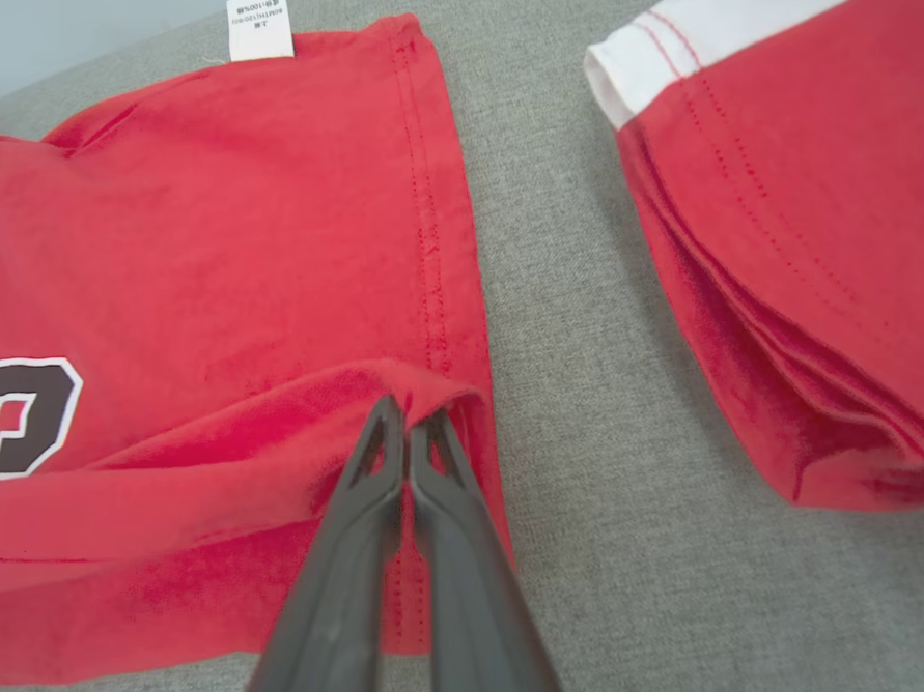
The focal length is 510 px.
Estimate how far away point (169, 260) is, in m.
0.178
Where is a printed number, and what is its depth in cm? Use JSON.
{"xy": [35, 381], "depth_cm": 17.3}
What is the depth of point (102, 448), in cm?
15.6
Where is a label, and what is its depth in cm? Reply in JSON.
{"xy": [256, 11], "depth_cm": 20.5}
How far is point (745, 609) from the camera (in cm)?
11.5
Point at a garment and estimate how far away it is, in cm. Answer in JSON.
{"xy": [105, 314], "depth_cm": 17.0}
